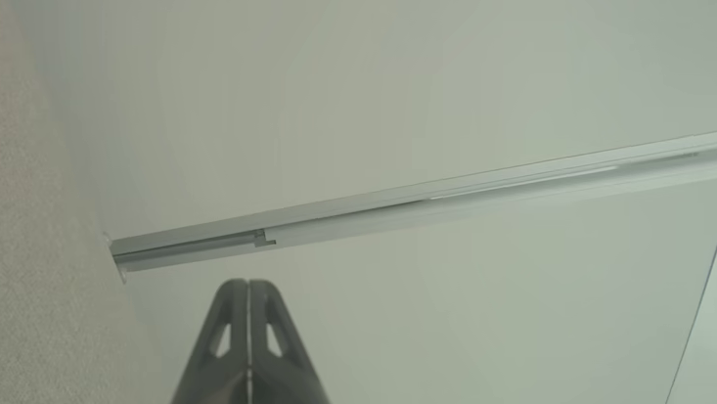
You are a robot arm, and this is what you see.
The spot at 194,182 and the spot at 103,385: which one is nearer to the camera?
spot at 103,385
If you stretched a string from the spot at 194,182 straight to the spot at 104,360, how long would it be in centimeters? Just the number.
36.2
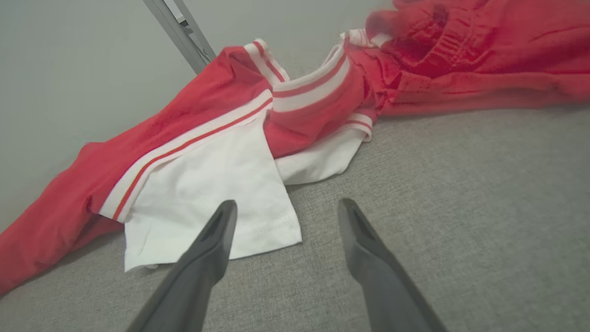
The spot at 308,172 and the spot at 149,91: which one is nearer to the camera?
spot at 308,172
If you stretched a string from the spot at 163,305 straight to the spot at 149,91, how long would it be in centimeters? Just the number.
70.2
